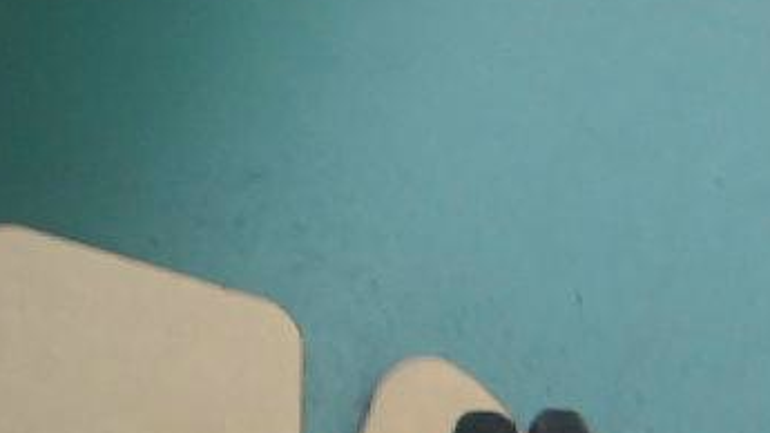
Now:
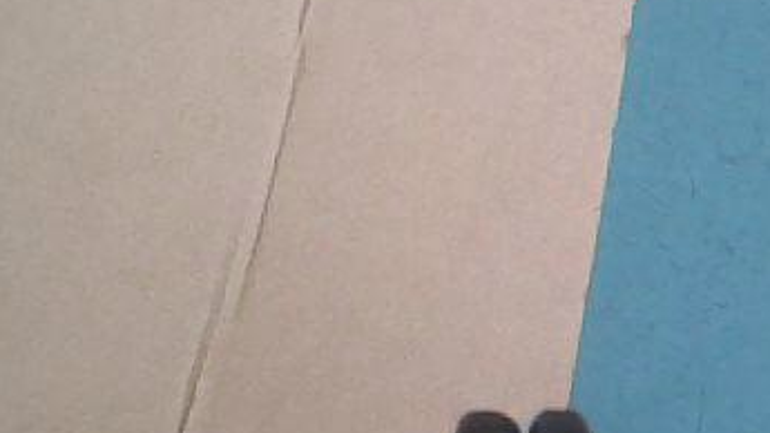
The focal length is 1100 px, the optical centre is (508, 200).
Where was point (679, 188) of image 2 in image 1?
out of view
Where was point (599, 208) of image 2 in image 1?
out of view
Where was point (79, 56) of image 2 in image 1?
out of view
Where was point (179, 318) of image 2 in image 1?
out of view
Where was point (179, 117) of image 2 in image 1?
out of view
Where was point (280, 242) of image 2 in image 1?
out of view
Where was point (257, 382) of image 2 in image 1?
out of view
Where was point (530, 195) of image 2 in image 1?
out of view
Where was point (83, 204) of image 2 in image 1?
out of view
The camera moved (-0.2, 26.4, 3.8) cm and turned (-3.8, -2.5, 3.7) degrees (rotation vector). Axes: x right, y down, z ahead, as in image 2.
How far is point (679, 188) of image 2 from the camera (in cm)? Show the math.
Same point in image 1: out of view, so can't triangulate
Depth ~ 33.8 cm
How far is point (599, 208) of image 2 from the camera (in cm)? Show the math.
Same point in image 1: out of view, so can't triangulate
Depth ~ 33.3 cm
